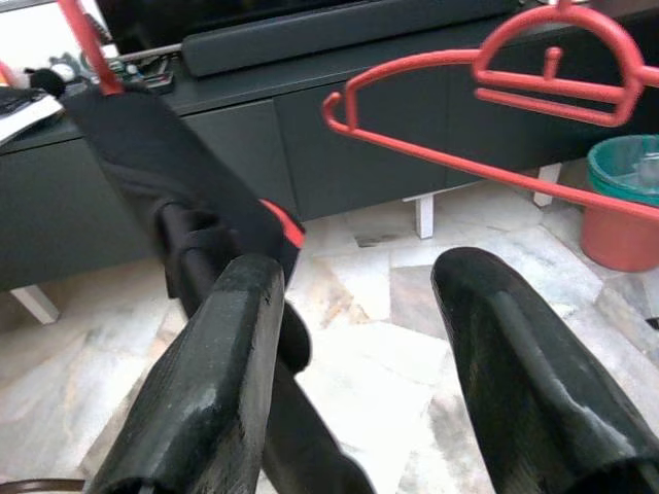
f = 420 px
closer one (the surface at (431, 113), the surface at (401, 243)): the surface at (431, 113)
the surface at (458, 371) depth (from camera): 8.4 centimetres
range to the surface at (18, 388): 104.2 centimetres
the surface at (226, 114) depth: 83.6 centimetres
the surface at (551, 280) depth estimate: 107.3 centimetres
